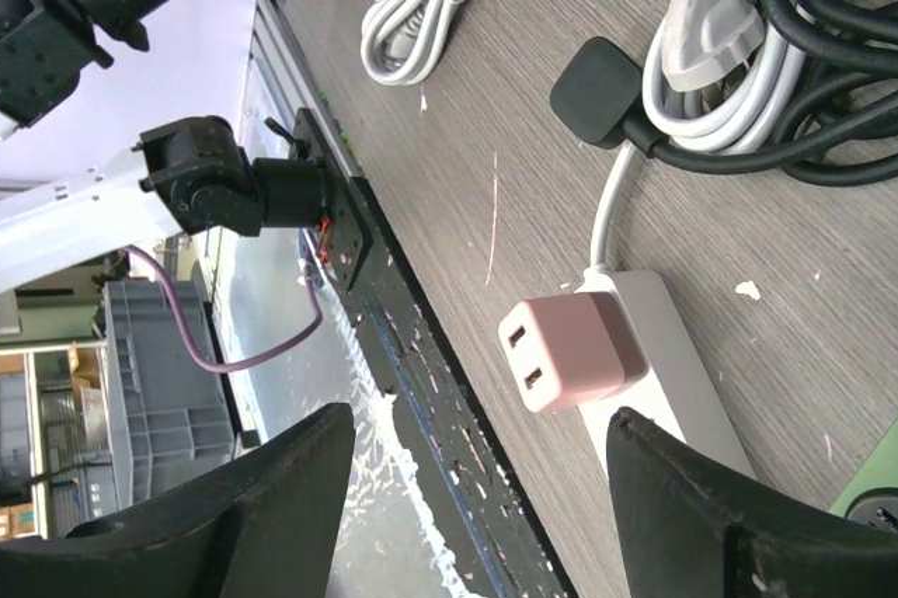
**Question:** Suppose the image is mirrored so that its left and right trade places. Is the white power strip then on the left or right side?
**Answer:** left

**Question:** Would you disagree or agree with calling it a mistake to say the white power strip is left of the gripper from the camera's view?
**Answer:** agree

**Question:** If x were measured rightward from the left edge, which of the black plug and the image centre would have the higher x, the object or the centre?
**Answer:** the object

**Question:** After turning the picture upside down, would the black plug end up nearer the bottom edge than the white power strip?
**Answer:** yes

